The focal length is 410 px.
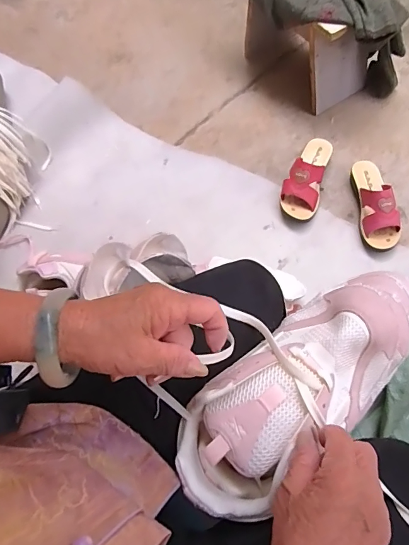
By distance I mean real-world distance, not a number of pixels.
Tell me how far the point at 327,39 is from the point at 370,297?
755 mm

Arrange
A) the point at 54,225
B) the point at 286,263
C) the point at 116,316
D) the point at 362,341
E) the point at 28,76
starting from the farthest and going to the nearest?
the point at 28,76 > the point at 54,225 > the point at 286,263 > the point at 362,341 > the point at 116,316

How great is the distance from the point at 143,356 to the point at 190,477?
0.14m

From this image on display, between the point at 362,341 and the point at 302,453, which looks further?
the point at 362,341

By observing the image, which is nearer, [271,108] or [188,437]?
[188,437]

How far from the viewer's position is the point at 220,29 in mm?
1225

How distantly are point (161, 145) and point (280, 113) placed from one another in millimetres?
311

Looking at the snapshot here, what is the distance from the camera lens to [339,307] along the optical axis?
0.36 m

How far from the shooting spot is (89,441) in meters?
0.35

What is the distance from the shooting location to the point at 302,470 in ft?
0.91

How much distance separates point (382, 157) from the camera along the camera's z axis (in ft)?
3.09

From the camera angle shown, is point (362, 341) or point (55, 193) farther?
point (55, 193)

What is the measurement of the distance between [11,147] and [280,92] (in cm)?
70.0

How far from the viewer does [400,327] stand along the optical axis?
355mm

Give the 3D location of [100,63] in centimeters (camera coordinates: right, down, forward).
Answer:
(-27.0, -56.8, 120.2)

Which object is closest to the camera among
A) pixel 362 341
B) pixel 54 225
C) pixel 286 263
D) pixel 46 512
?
pixel 46 512

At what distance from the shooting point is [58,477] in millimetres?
244

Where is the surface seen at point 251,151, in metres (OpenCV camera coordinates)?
(0.122, -0.291, 0.999)

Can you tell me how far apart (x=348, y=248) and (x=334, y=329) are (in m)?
0.53

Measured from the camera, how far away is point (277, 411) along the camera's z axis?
333 millimetres

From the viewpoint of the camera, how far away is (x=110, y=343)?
27.0 centimetres

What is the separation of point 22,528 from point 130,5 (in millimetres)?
1380

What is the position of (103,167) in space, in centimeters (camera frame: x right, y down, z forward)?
(-22.9, -24.5, 103.2)
